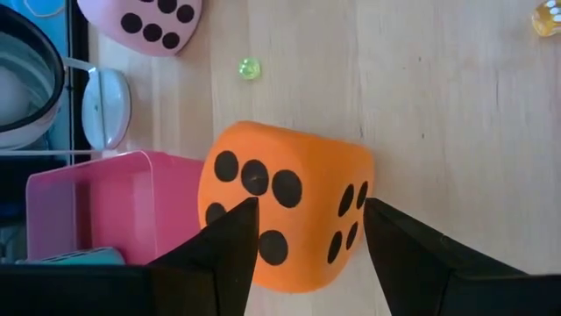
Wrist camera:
Operator: Does the camera see point <482, 67> at a greater distance than point <37, 233>?
A) No B) Yes
Robot: A
Operator: From this vantage point, how far off is point <491, 244>?
A) 0.156 m B) 0.077 m
Robot: A
Operator: camera to point <292, 27> distance pls
A) 0.220 m B) 0.444 m
Robot: A
Operator: Tell me the distance from the camera to point <66, 205>.
A) 0.785 m B) 0.188 m C) 0.385 m D) 0.092 m
Robot: C
Operator: how far away is point <345, 61> from the camera in this shot
A) 0.199 m B) 0.079 m C) 0.125 m
Robot: A
Operator: Please report the distance between the lens and point <287, 268>.
A) 0.020 m B) 0.127 m C) 0.068 m D) 0.036 m
Robot: B
Operator: What is the true 3D distance from point <482, 67> to point <66, 205>?
A) 0.482 m B) 0.242 m
Robot: A
